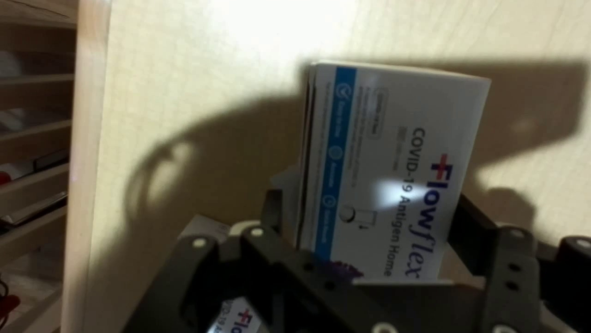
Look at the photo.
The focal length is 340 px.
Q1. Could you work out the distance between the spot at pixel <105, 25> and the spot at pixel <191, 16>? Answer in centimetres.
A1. 4.9 cm

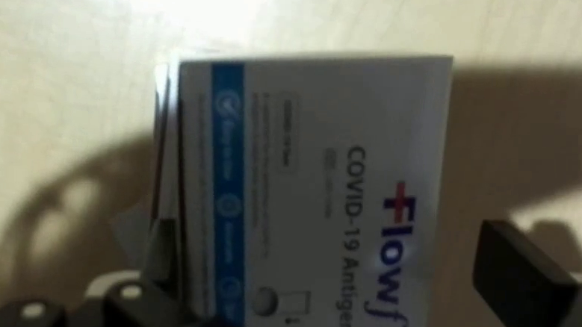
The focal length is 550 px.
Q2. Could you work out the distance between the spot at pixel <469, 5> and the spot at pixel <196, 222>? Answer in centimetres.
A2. 13.7 cm

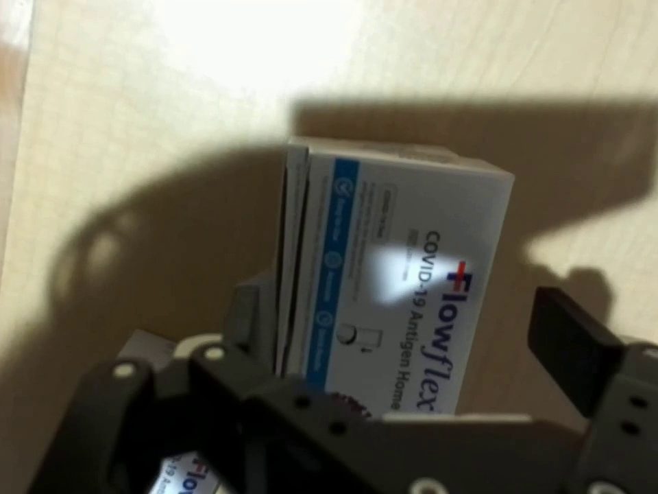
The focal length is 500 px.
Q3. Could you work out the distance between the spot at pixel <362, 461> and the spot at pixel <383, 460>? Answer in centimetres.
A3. 0.3 cm

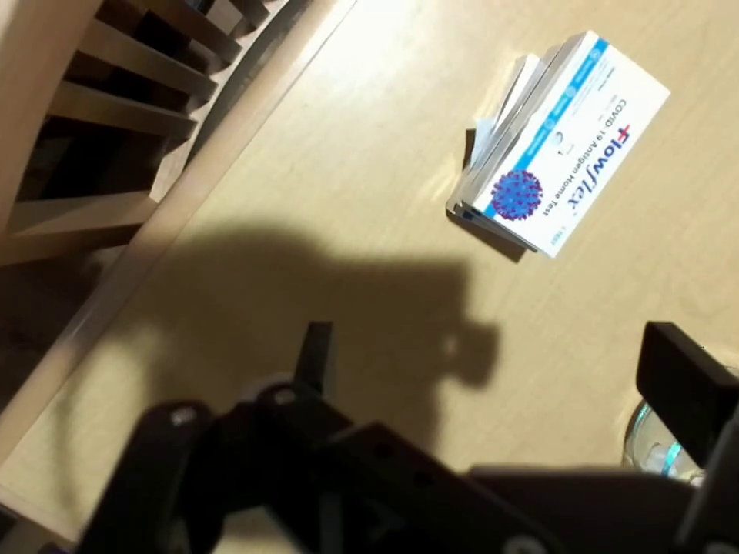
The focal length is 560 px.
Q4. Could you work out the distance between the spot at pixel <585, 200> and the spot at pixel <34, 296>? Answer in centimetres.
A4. 127.9 cm

